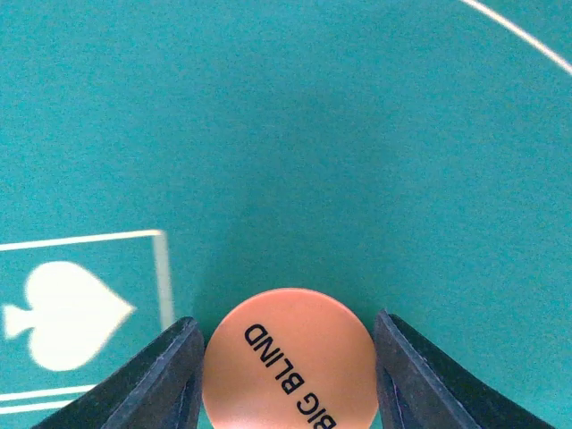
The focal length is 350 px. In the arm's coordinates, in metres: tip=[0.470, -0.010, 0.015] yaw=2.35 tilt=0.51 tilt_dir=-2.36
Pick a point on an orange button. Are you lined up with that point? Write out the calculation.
Orange button: pixel (290, 355)
Going straight down, the gripper lands at: (289, 336)
Error right in the picture ≈ 0.000 m
Error up in the picture ≈ -0.003 m
Picture right, in the arm's axes = (cos(yaw), sin(yaw)) = (cos(2.35), sin(2.35)) = (-0.703, 0.711)
Picture up, in the arm's axes = (-sin(yaw), cos(yaw)) = (-0.711, -0.703)
Move = error right × picture right + error up × picture up = 0.000 × (-0.703, 0.711) + (-0.003) × (-0.711, -0.703) = (0.002, 0.002) m
New position = tip + move = (0.470, -0.010) + (0.002, 0.002) = (0.472, -0.008) m
Length of the move = √(0.002² + 0.002²) = 0.003 m
Lined up (within 0.02 m)? 0.003 < 0.02, so yes
